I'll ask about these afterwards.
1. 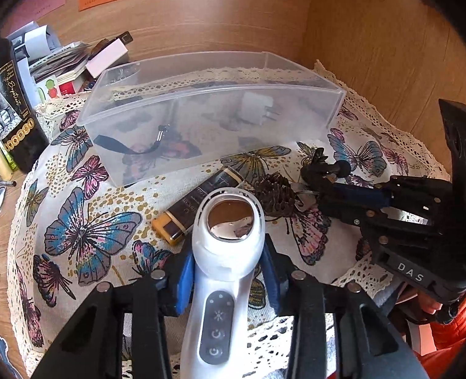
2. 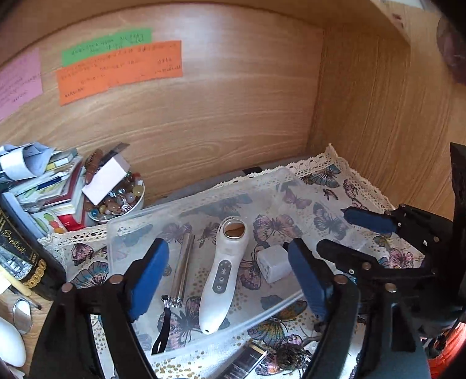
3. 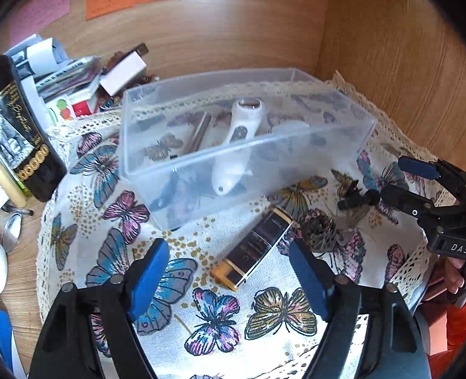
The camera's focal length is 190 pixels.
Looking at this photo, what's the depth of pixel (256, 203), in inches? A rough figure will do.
7
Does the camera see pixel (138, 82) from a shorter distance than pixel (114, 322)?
No
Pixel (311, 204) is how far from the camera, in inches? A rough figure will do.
7
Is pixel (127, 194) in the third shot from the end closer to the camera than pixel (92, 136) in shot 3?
Yes
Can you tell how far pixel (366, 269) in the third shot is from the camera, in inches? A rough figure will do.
5
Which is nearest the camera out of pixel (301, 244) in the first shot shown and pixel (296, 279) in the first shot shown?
pixel (296, 279) in the first shot shown
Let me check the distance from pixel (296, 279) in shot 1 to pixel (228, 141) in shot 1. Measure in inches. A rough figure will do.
5
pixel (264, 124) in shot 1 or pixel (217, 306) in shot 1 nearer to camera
pixel (217, 306) in shot 1
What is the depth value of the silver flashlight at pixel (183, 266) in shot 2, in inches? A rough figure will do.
9
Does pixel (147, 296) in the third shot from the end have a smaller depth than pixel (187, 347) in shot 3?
Yes
